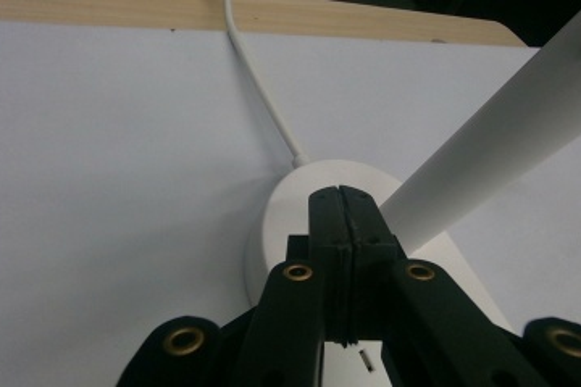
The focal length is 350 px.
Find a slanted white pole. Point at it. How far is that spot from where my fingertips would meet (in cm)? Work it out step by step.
Where the fingertips would meet: pixel (335, 216), depth ~ 11.4 cm
Slanted white pole: pixel (510, 137), depth ~ 8.9 cm
Forward = object depth - fingertip depth = 8.9 - 11.4 = -2.5 cm
Right of the fingertips ~ 4.3 cm
Down from the fingertips ~ -2.2 cm
Distance = sqrt(forward**2 + right**2 + down**2) = sqrt((-2.5)**2 + 4.3**2 + (-2.2)**2) = 5.4 cm
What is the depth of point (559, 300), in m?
0.230
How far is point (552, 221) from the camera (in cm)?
27.8
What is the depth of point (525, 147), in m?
0.089
